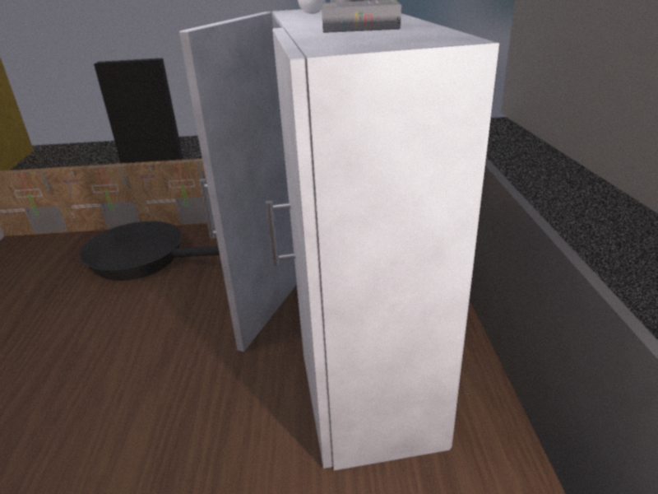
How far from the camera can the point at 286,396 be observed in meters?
0.826

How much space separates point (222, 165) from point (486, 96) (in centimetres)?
43.1

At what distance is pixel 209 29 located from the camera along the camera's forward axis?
2.247 ft

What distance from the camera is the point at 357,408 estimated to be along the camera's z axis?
0.648m

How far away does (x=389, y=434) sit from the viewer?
2.243ft

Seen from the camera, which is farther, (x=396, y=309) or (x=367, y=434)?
(x=367, y=434)

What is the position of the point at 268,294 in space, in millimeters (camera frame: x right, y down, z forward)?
(-119, 93, 980)

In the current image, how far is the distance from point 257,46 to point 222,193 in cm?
24.9

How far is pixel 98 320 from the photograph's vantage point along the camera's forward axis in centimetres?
102.8

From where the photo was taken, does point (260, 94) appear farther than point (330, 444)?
Yes

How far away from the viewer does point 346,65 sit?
1.420ft

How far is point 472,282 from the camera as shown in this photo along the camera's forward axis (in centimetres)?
132.2

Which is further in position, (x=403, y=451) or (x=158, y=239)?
(x=158, y=239)

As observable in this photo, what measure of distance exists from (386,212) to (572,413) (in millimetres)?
557

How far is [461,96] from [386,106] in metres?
0.073

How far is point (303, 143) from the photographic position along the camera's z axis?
46.5 cm

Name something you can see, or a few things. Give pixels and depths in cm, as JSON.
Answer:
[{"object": "box", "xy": [361, 16], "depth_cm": 55.5}, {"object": "pan", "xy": [137, 250], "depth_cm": 126.7}]

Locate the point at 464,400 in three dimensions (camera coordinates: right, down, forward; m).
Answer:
(0.218, 0.247, 0.801)
